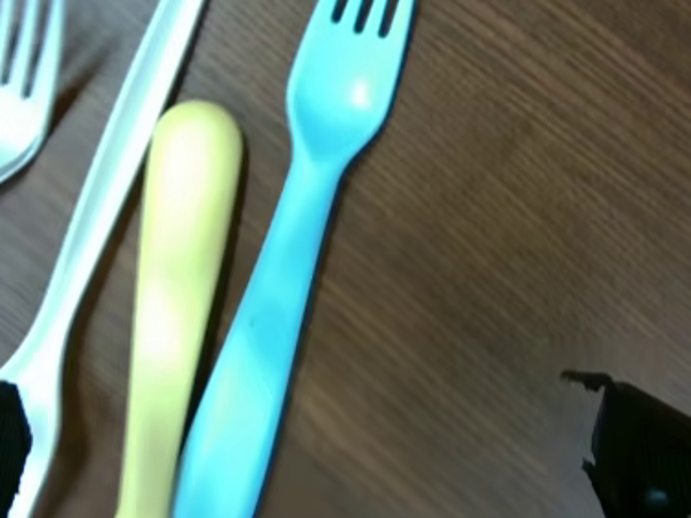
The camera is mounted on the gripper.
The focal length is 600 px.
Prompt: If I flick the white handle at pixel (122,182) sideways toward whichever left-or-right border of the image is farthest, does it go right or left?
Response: right

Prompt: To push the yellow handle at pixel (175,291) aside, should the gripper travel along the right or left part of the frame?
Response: left

